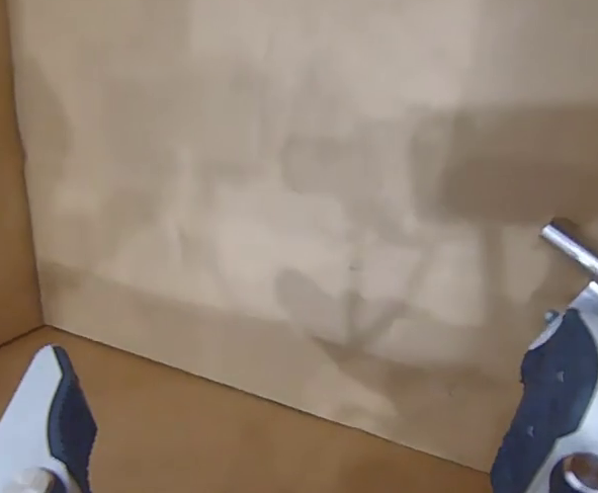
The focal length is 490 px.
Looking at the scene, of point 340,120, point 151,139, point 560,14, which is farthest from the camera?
point 151,139

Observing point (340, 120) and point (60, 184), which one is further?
point (60, 184)

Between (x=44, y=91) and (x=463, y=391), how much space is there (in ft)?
0.79

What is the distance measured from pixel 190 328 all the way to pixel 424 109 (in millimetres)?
156

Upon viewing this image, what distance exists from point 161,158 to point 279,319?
0.09 m

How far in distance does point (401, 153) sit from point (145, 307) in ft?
0.52

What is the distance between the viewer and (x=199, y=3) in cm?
20.2

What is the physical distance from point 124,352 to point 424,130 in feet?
0.67

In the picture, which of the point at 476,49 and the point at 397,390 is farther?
the point at 397,390

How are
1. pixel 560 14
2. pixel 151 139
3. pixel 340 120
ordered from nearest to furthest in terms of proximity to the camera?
pixel 560 14
pixel 340 120
pixel 151 139

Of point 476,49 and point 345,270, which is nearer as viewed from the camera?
point 476,49

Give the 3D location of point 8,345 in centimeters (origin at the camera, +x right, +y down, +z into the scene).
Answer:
(-16.7, 5.6, 27.1)

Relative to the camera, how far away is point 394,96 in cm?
18.4

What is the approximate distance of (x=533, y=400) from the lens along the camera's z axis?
93mm

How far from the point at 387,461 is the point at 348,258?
0.10 metres

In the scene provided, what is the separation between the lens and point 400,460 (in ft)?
0.70

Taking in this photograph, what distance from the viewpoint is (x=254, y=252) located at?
22.5 cm

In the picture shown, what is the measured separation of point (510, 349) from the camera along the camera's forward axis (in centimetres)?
19.0

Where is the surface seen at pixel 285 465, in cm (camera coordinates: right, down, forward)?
(-0.7, 9.8, 20.5)

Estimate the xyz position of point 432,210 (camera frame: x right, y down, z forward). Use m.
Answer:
(0.051, -0.014, 0.189)

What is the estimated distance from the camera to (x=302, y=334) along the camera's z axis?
0.23m

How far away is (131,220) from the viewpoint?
246 mm

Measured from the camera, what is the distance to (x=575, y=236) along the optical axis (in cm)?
16.5
